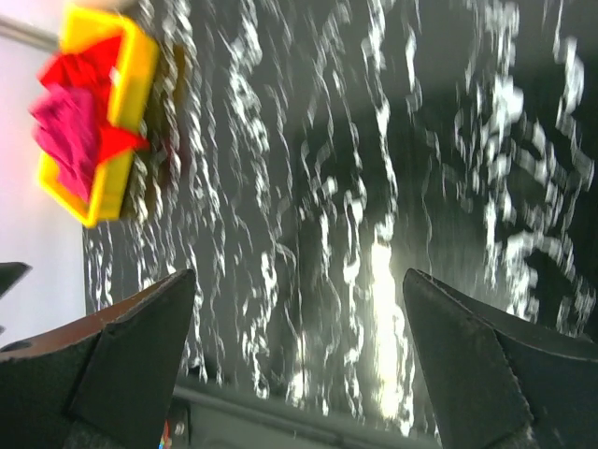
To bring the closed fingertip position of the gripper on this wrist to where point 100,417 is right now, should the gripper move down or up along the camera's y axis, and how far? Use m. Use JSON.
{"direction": "down", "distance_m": 0.022}

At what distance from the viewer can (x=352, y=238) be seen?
44.5 centimetres

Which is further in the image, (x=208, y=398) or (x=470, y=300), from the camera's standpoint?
(x=208, y=398)

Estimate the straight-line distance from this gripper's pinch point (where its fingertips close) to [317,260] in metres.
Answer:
0.325

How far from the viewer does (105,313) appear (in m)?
0.098

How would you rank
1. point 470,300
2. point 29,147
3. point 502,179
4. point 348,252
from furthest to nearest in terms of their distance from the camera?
point 29,147 > point 348,252 > point 502,179 > point 470,300

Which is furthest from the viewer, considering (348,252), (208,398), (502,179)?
(208,398)

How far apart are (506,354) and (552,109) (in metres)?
0.342

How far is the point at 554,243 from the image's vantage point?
0.331m

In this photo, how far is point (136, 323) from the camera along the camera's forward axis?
9.7 cm

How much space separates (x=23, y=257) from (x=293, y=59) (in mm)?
700

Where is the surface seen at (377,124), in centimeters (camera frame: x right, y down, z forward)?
(8.7, -12.0, 42.5)

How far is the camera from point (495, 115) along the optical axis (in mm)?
356

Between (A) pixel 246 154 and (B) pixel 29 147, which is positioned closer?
(A) pixel 246 154

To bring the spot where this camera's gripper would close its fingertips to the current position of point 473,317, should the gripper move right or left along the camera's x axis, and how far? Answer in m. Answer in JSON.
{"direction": "right", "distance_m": 0.045}

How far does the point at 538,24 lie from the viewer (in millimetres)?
335

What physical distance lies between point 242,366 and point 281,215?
0.780ft

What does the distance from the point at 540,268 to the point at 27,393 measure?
385 mm

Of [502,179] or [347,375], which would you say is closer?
[502,179]

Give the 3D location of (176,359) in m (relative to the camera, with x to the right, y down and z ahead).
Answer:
(-0.044, 0.046, 0.127)

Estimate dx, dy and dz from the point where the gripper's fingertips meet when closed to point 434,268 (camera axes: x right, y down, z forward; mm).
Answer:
(143, 24, 241)

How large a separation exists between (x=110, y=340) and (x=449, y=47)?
41.5 cm

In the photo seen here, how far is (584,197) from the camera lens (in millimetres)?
318

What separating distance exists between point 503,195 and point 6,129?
35.91 inches

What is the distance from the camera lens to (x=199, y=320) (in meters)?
0.602

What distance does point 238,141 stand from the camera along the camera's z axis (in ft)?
1.795

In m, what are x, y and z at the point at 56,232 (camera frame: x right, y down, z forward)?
(-0.553, 0.009, 0.813)
